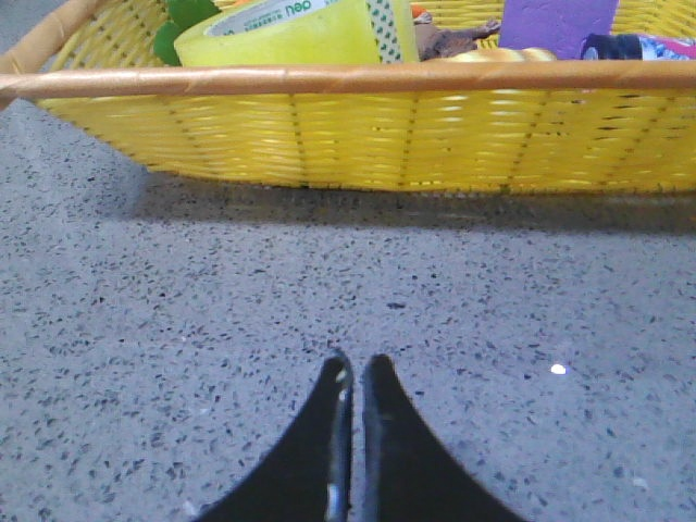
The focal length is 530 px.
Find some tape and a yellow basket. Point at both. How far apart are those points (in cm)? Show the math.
Tape: pixel (299, 29), depth ≈ 21.7 cm
Yellow basket: pixel (413, 141), depth ≈ 21.5 cm
Difference in the image plane ≈ 6.5 cm
Depth difference = 21.7 - 21.5 = 0.2 cm
Distance = √(difference in the image plane² + depth difference²) = √(6.5² + 0.2²) = 6.5 cm
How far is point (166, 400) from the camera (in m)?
0.162
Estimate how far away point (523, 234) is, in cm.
22.8
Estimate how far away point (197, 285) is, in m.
0.202
